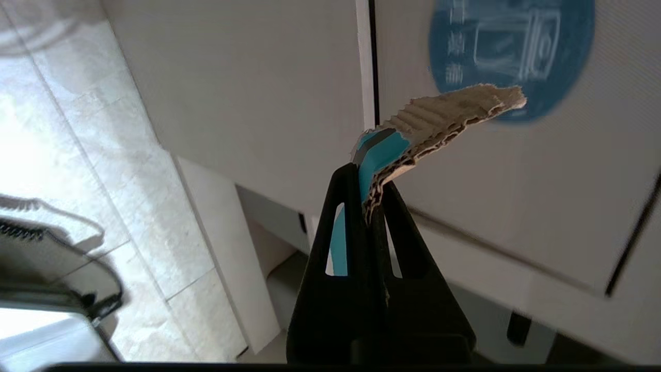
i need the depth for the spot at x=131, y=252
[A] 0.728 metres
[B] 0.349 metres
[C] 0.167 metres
A
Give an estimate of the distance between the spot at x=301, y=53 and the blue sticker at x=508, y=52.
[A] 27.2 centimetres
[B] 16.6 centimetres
B
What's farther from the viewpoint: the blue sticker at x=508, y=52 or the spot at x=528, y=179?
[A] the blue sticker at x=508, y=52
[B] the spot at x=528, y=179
B
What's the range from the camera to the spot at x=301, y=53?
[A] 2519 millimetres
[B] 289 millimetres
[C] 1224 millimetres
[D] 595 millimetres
B
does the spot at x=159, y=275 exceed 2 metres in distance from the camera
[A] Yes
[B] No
B
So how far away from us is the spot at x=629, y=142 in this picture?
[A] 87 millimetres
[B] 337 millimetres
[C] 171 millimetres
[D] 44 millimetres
C
